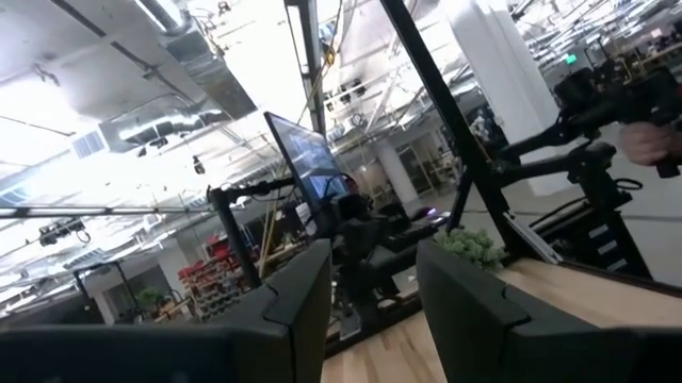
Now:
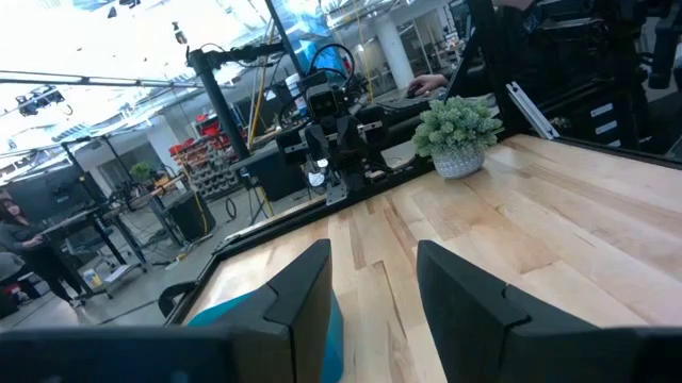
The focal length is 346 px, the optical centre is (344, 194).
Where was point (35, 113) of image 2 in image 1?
[54, 242]
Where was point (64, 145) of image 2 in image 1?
[75, 272]
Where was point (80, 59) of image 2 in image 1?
[106, 191]
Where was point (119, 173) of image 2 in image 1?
[125, 299]
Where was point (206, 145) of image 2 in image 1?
[215, 266]
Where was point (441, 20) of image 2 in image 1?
[435, 142]
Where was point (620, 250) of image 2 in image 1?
out of view
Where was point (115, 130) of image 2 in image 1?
[127, 255]
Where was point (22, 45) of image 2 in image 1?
[59, 182]
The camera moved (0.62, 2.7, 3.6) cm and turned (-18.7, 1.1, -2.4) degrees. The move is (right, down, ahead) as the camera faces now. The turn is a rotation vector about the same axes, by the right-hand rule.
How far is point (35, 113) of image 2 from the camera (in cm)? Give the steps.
In image 1: (54, 242)
Lens distortion: small
With the camera's turn undone = (54, 242) rotated by (18.7, -1.1, 2.4) degrees = (39, 115)
Disparity in x = 39 − 35 = 4 px, too small to triangulate
Depth ≈ 348.1 cm
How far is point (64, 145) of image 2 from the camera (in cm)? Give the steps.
In image 1: (75, 272)
Lens distortion: small
With the camera's turn undone = (75, 272) rotated by (18.7, -1.1, 2.4) degrees = (67, 147)
Disparity in x = 67 − 64 = 3 px, too small to triangulate
Depth ≈ 351.7 cm
